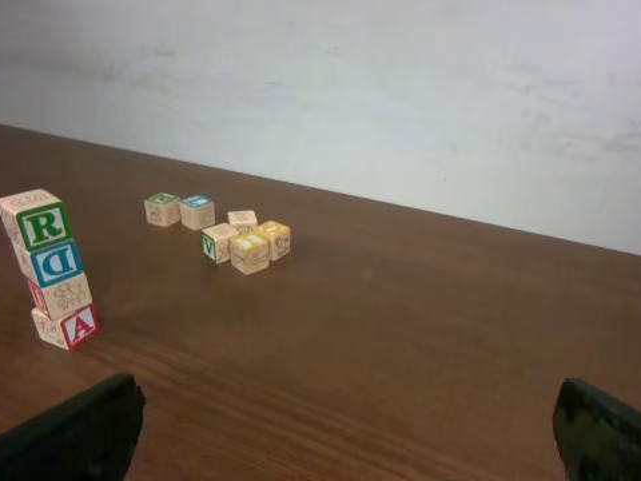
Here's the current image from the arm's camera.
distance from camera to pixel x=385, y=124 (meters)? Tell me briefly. The estimated depth of pixel x=385, y=124 from the camera is 0.590 m.
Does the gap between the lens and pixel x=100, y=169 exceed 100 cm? Nope
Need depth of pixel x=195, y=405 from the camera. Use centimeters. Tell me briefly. Relative to the camera, pixel x=195, y=405 sits at a depth of 30.6 cm.
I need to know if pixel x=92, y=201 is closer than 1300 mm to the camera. Yep
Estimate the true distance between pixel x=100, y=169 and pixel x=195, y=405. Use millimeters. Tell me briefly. Going straight from pixel x=100, y=169 to pixel x=195, y=405 covers 519 mm.
